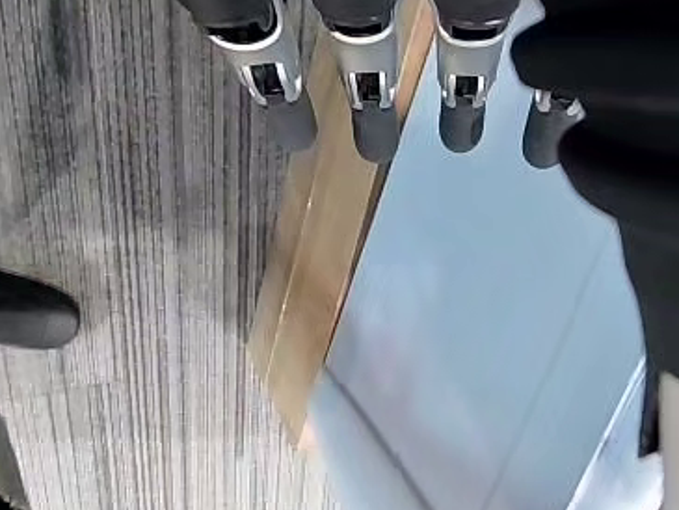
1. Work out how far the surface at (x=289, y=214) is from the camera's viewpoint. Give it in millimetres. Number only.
638
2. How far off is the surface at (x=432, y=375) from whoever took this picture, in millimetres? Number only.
337
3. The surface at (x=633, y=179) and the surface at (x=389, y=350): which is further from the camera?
surface at (x=389, y=350)
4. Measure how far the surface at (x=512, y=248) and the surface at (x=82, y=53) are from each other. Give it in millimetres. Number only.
447
